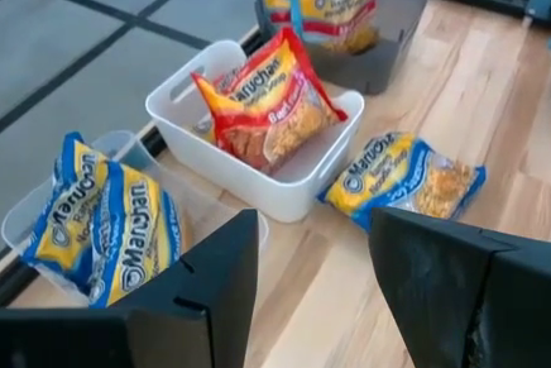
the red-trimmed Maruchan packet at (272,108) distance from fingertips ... 0.303 m
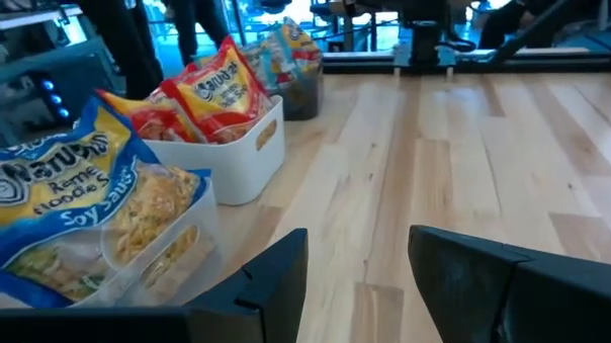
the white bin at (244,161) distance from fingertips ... 0.250 m
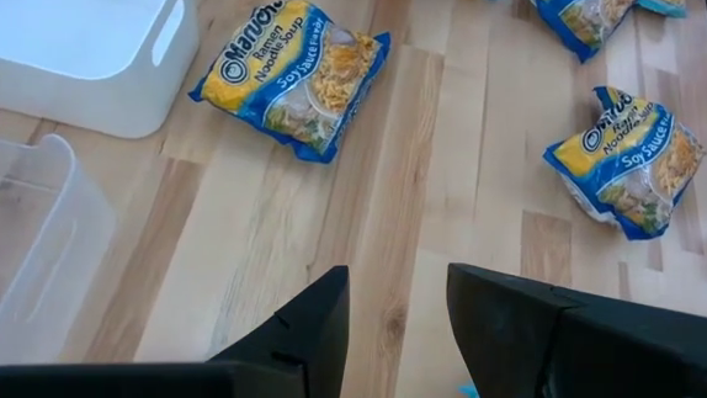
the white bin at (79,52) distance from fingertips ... 0.358 m
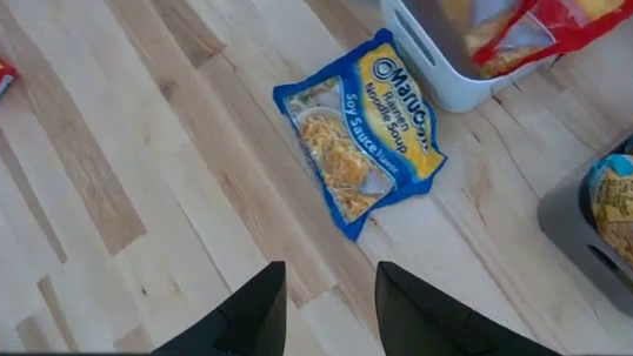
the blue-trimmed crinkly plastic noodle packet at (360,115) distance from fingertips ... 0.246 m
